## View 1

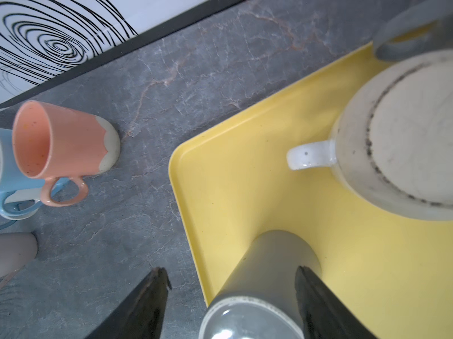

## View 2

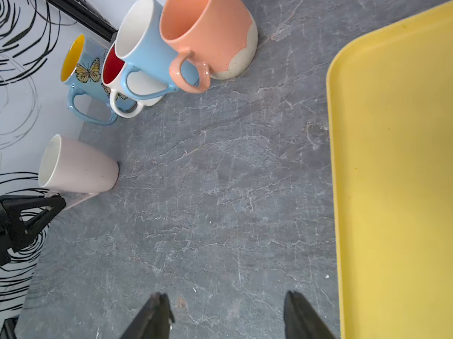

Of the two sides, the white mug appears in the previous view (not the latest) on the right.
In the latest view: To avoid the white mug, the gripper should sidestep right.
